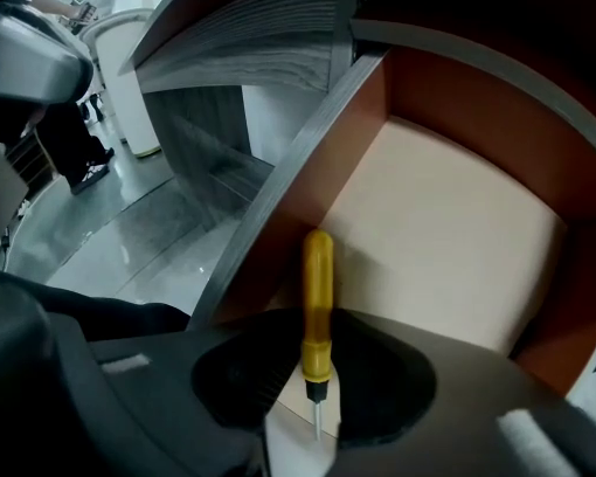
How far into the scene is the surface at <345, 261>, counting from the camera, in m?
0.108 m
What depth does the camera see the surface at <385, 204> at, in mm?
100 mm
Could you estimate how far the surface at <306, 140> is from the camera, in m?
0.067 m
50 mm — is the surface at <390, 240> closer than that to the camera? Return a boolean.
false
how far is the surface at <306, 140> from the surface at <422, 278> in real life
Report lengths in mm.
101 mm
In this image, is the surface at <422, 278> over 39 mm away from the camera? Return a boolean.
true
